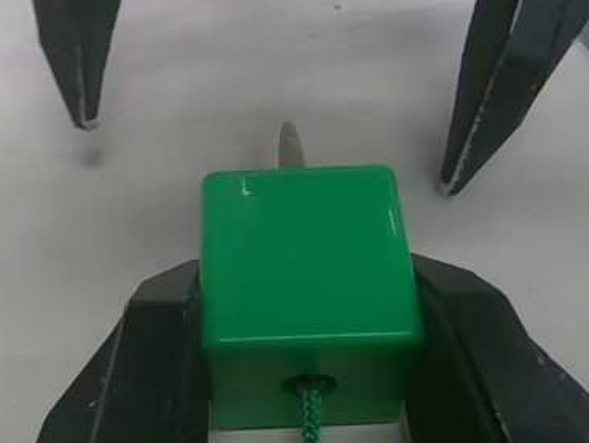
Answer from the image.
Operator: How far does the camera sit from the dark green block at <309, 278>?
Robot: It's 8.2 centimetres away.
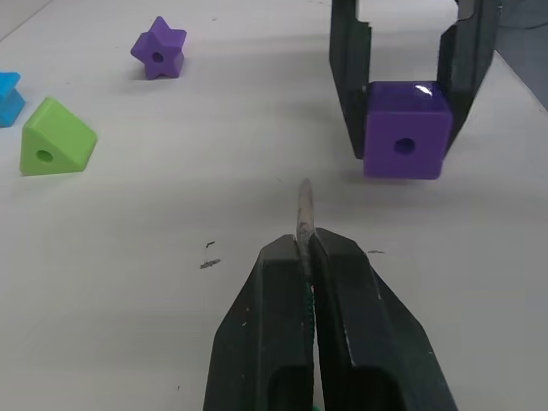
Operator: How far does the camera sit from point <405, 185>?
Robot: It's 17.6 centimetres away.
